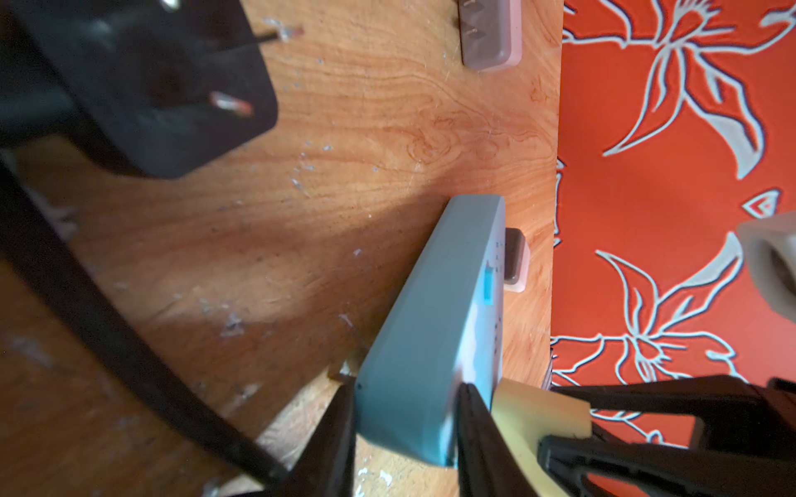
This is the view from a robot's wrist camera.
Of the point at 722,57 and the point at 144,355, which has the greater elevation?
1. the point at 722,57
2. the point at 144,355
1.
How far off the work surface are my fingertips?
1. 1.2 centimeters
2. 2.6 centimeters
2.
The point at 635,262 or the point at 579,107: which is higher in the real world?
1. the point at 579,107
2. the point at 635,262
2.
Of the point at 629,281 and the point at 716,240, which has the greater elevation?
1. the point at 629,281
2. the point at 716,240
2.
